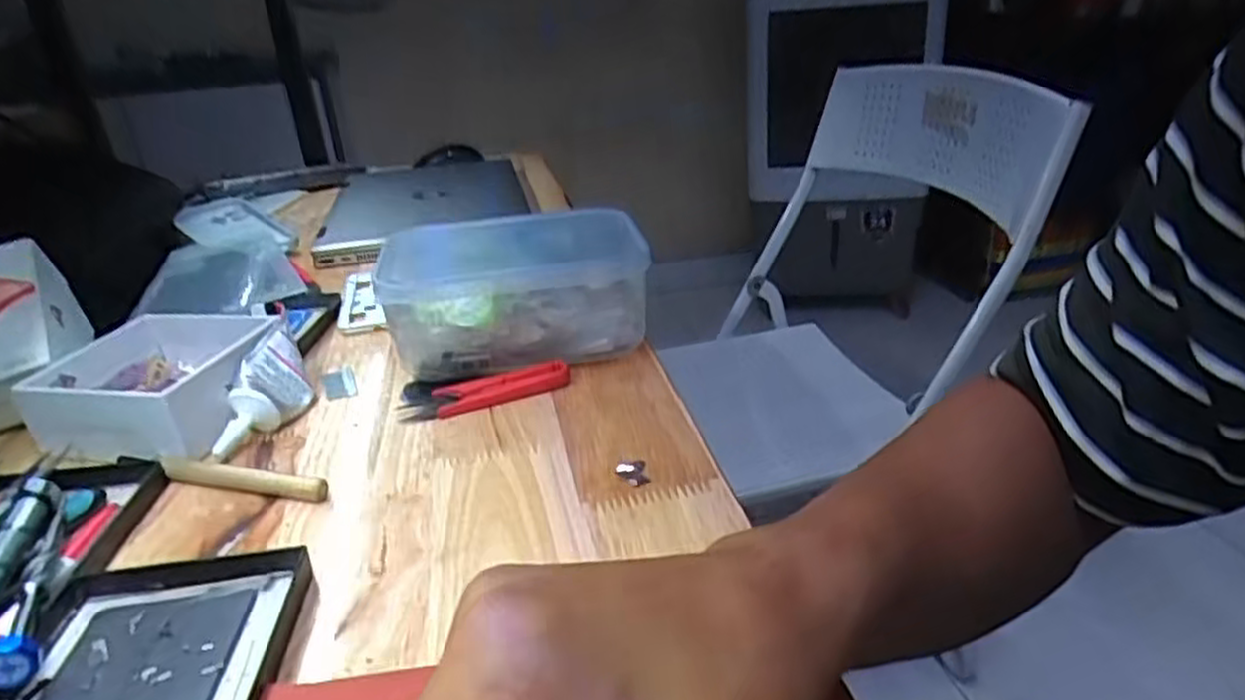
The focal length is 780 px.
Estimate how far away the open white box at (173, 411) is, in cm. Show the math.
Edge pixels: (12, 400), (280, 323)
True size ≈ 16.7 cm
Apparent size = √((280 - 12)² + (400 - 323)²) = 279 px
Distance = focal length · true size / apparent size = 780 · 16.7 / 279 = 46.7 cm
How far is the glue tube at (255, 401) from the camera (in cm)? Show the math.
Edge pixels: (209, 455), (314, 391)
True size ≈ 7.2 cm
Apparent size = √((314 - 209)² + (455 - 391)²) = 123 px
Distance = focal length · true size / apparent size = 780 · 7.2 / 123 = 45.7 cm
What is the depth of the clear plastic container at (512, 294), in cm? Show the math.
Edge pixels: (373, 291), (652, 261)
True size ≈ 18.6 cm
Apparent size = √((652 - 373)² + (291 - 261)²) = 281 px
Distance = focal length · true size / apparent size = 780 · 18.6 / 281 = 51.6 cm
